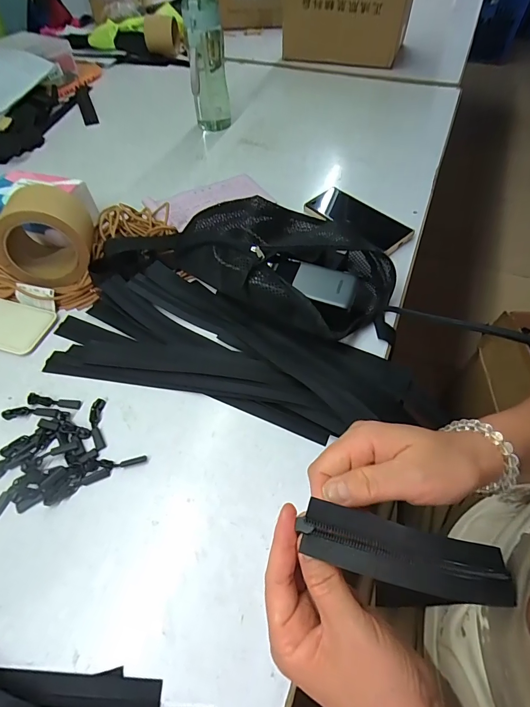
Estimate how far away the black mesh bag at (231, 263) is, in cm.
48.1
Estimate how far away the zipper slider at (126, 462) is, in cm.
35.5
